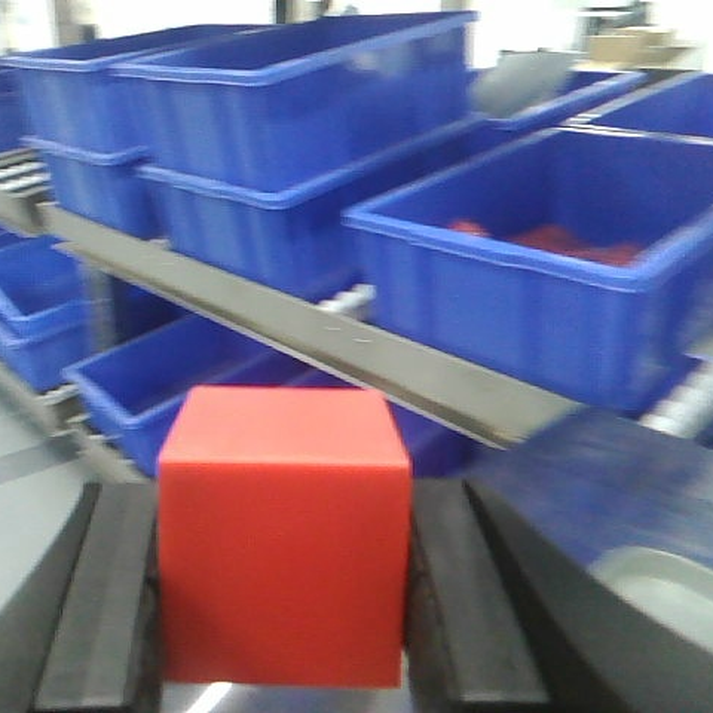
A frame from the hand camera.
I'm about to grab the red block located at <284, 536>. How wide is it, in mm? It measures about 35 mm.
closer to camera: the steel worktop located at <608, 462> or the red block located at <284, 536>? The red block.
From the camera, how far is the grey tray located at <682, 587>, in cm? Depth: 46.2 cm.
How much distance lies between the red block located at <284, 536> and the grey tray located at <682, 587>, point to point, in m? My estimate is 0.459 m.
